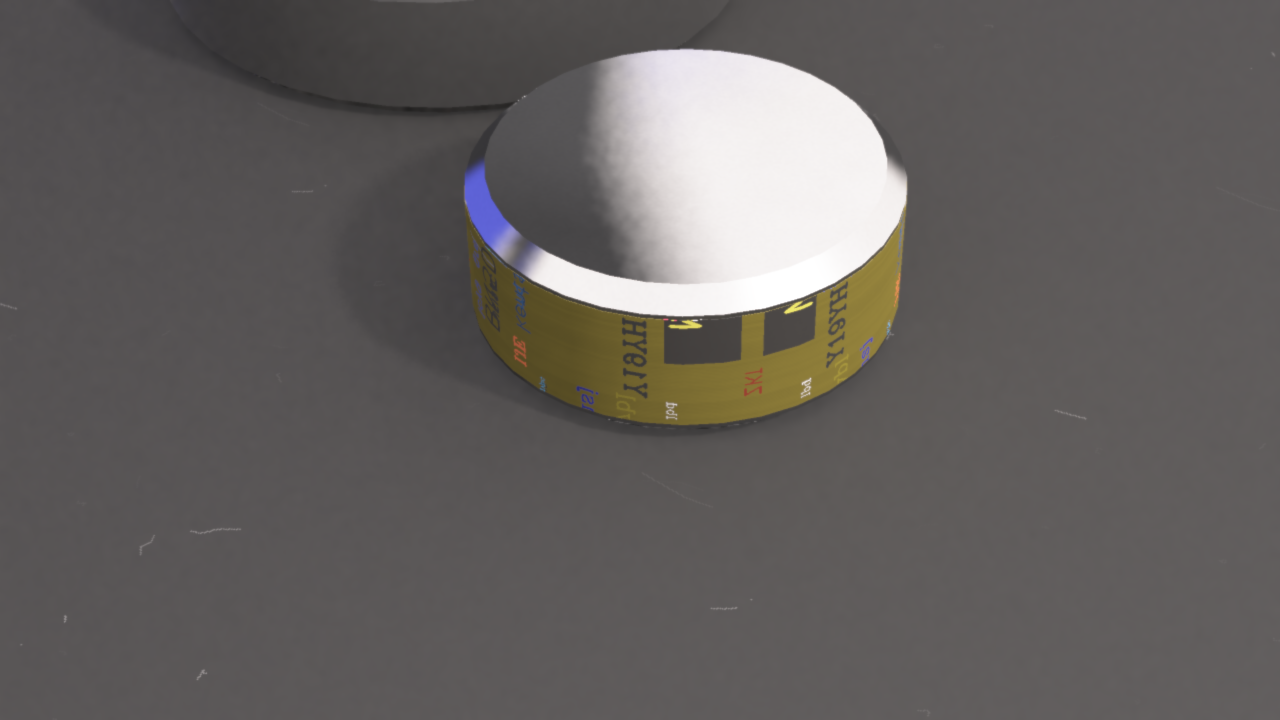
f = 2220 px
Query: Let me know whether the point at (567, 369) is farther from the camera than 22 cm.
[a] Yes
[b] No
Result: [a] Yes
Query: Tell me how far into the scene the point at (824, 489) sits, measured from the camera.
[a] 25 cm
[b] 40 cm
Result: [b] 40 cm
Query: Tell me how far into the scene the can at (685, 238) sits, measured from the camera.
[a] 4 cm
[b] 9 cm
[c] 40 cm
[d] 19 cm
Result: [c] 40 cm
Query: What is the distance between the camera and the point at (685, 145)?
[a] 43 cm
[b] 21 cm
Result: [a] 43 cm
